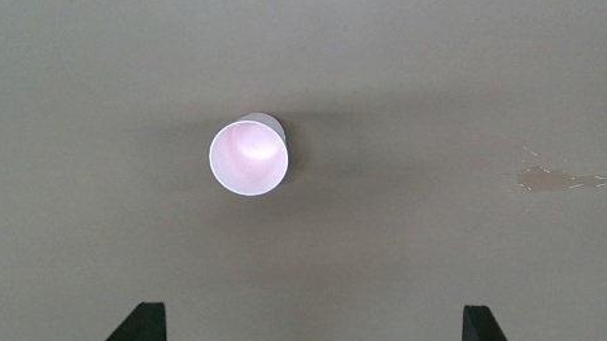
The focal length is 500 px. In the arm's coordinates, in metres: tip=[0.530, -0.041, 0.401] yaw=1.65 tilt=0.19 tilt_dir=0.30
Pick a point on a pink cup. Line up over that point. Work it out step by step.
Pink cup: at (248, 152)
Where the gripper would land: (323, 81)
Gap right in the picture ≈ -0.085 m
Gap up in the picture ≈ -0.074 m
Picture right, in the arm's axes = (cos(yaw), sin(yaw)) = (cos(1.65), sin(1.65)) = (-0.079, 0.997)
Picture up, in the arm's axes = (-sin(yaw), cos(yaw)) = (-0.997, -0.079)
Move = gap right × picture right + gap up × picture up = -0.085 × (-0.079, 0.997) + (-0.074) × (-0.997, -0.079) = (0.080, -0.079) m
Goal = tip + move = (0.530, -0.041) + (0.080, -0.079) = (0.610, -0.120) m
Length of the move = √(0.080² + (-0.079)²) = 0.112 m
Lined up to begin with (within 0.02 m)? 0.112 ≥ 0.02, so no
